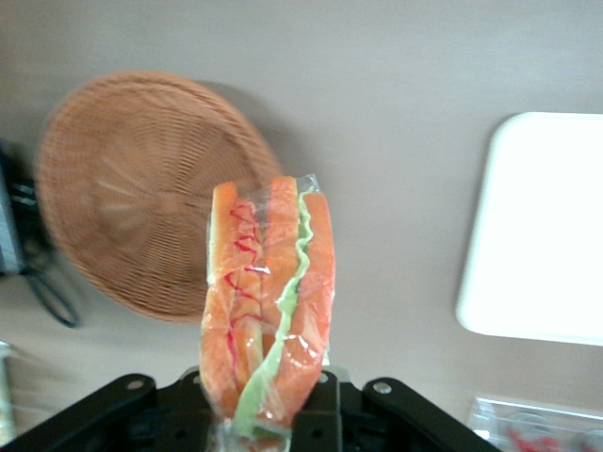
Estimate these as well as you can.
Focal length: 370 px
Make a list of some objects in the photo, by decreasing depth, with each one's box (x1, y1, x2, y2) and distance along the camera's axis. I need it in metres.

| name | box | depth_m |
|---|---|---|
| clear plastic container | [468, 397, 603, 452] | 0.519 |
| black electronic device | [0, 141, 80, 328] | 0.492 |
| brown wicker basket | [37, 72, 281, 323] | 0.440 |
| white rectangular tray | [457, 113, 603, 346] | 0.425 |

